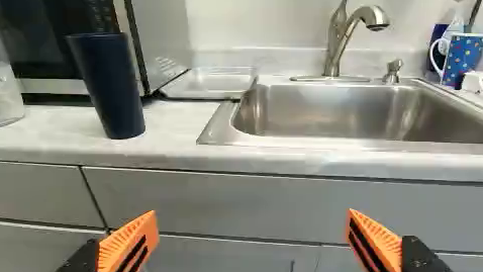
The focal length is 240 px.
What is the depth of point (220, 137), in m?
0.444
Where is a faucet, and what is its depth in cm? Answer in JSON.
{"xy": [374, 17], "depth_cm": 54.5}
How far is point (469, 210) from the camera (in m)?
0.417
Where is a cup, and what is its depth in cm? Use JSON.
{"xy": [466, 47], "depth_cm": 66.7}
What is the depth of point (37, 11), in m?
0.482
